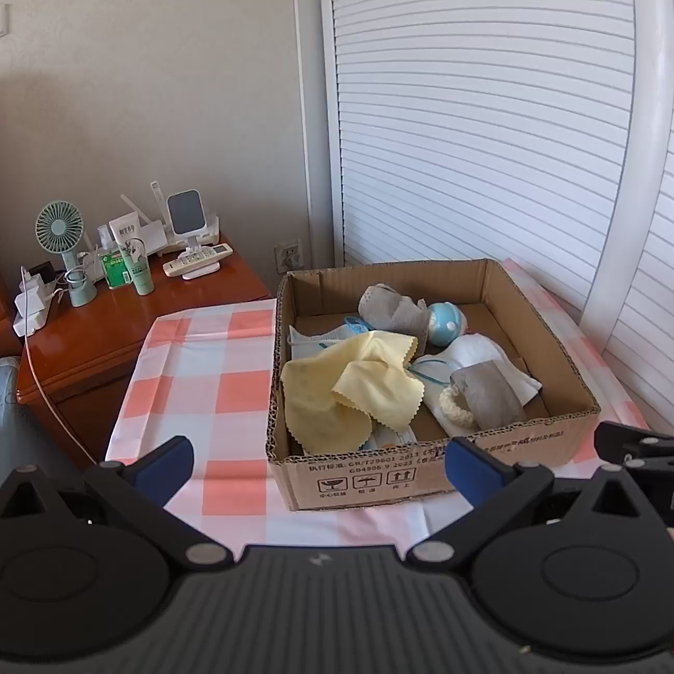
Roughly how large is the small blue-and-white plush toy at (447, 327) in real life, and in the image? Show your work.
Real size ≈ 4.5 cm
Edge pixels: (447, 302), (447, 346)
Apparent size = 346 - 302 = 44 px
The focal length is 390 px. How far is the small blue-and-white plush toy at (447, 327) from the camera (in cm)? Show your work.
Depth = focal length × real size / apparent size = 390 × 4.5 / 44 = 39.9 cm
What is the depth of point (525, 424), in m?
0.24
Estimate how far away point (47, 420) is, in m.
0.54
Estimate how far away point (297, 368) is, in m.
0.33
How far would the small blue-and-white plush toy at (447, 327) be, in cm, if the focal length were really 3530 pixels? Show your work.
Depth = focal length × real size / apparent size = 3530 × 4.5 / 44 = 361.0 cm
